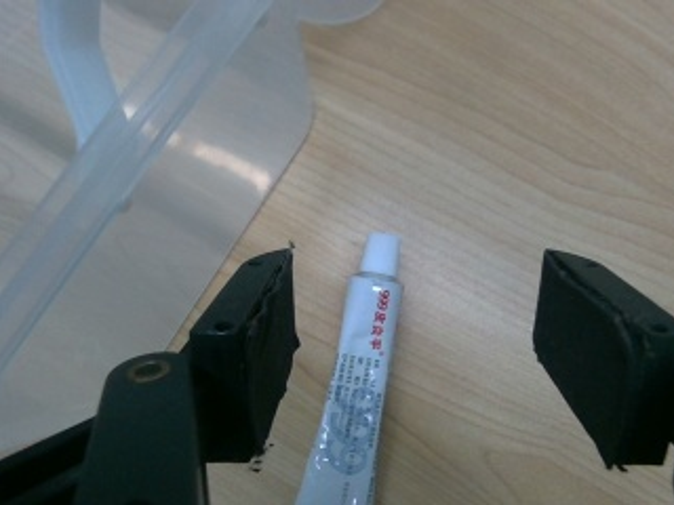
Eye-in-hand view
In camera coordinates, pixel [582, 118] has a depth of 7.8 in.
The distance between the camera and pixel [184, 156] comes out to 8.2 in.
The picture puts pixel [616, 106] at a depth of 7.8 in.
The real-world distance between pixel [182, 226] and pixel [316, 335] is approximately 2.9 in.
